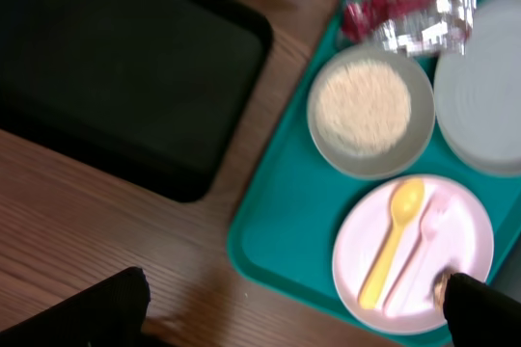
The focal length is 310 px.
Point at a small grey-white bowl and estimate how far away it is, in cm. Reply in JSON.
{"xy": [378, 167], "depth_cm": 32.4}
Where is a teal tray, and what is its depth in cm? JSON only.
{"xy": [301, 197], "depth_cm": 34.3}
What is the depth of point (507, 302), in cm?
7.3
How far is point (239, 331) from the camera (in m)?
0.366
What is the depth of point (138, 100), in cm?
31.1
